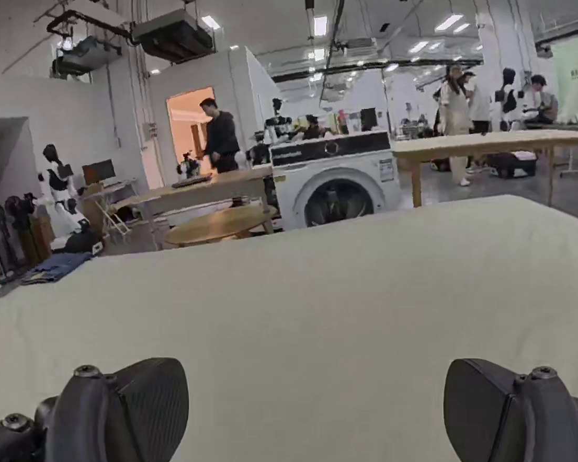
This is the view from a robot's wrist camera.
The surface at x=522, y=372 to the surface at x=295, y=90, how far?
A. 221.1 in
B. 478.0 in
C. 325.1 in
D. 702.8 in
C
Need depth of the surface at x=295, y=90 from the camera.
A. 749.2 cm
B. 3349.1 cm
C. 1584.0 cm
A
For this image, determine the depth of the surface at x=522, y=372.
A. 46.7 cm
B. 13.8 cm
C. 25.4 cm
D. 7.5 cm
C
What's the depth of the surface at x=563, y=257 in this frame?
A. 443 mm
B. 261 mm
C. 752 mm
A
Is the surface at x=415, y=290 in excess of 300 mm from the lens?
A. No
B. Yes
B
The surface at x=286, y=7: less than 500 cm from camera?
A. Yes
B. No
B
